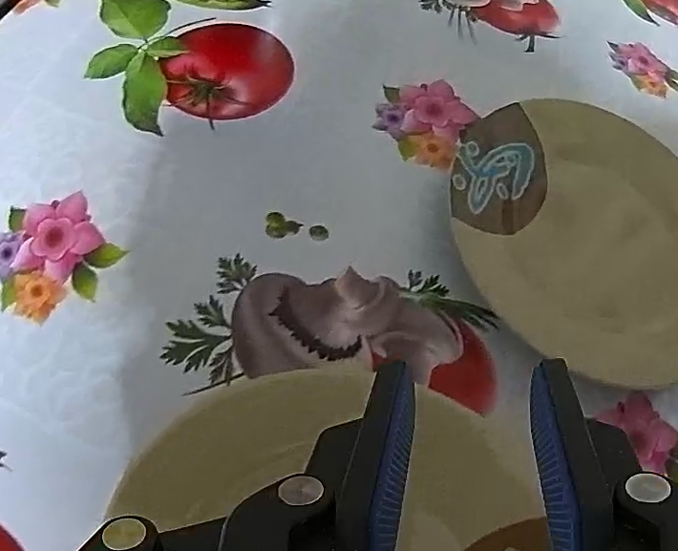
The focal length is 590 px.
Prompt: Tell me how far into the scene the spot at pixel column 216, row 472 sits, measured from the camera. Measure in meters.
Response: 0.178 meters

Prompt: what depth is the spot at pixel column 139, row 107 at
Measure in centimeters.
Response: 25.1 centimeters

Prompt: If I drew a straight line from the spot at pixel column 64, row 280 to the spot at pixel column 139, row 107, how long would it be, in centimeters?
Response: 8.8 centimeters

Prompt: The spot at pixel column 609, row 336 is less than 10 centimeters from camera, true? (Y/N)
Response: N

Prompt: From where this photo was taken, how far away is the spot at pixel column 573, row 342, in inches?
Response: 8.2 inches

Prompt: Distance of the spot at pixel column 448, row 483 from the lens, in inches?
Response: 7.1 inches

